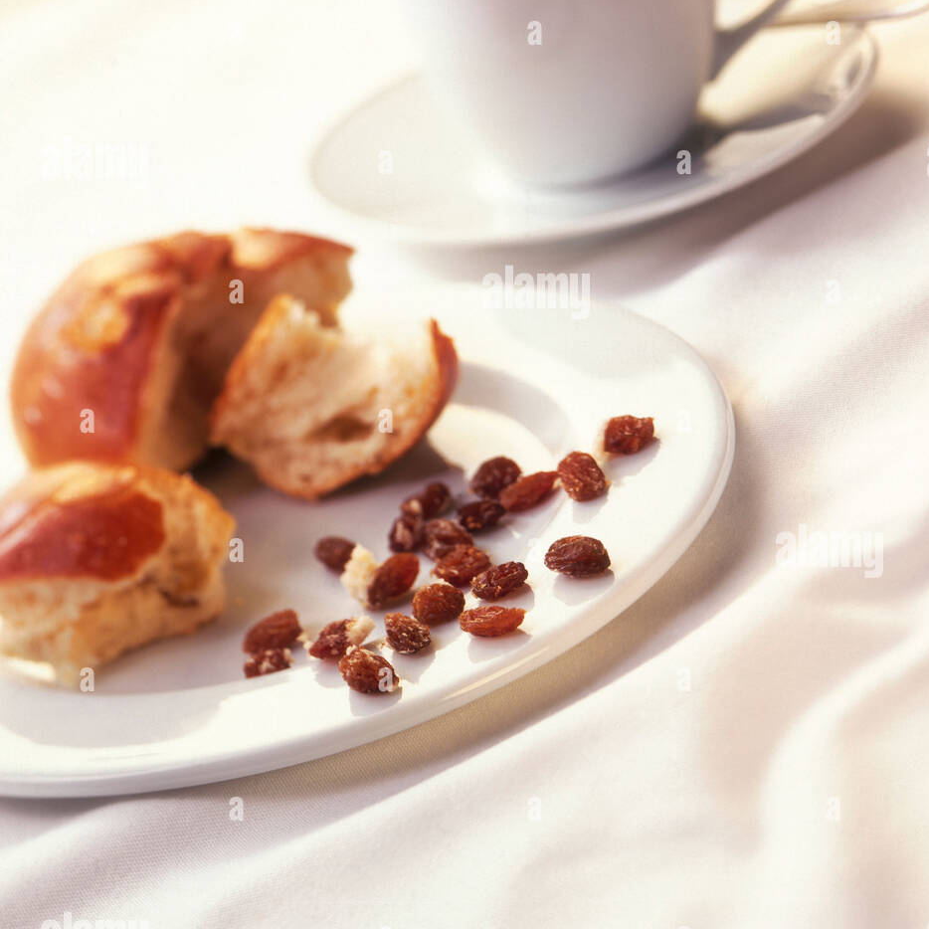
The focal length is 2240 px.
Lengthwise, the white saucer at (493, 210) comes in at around 5.7in.
